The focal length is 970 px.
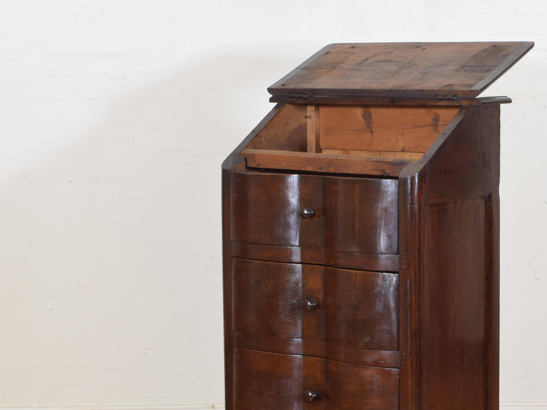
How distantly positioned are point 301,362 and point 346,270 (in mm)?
238

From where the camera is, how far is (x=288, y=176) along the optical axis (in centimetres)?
202

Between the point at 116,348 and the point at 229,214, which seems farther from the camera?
the point at 116,348

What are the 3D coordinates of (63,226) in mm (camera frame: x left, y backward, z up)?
(583, -2771, -61)

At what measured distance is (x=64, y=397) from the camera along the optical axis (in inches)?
110

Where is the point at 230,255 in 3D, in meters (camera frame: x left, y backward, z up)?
(0.09, -2.13, -0.11)

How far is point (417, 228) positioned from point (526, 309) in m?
0.93

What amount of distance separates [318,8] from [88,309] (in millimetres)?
1060

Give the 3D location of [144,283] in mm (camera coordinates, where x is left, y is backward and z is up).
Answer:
(363, -2769, -223)

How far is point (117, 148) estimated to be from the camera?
2742 mm

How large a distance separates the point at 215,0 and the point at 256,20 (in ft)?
0.40

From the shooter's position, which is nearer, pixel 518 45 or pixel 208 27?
pixel 518 45

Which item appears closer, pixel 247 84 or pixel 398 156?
pixel 398 156

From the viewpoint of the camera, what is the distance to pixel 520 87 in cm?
264

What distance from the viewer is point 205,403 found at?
2.77m

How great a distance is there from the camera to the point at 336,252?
1984 millimetres

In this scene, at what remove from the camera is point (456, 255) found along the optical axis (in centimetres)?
200

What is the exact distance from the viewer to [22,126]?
276cm

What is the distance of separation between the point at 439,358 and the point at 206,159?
1.01 m

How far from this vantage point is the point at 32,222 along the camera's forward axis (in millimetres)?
2776

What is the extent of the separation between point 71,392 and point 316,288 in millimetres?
1081
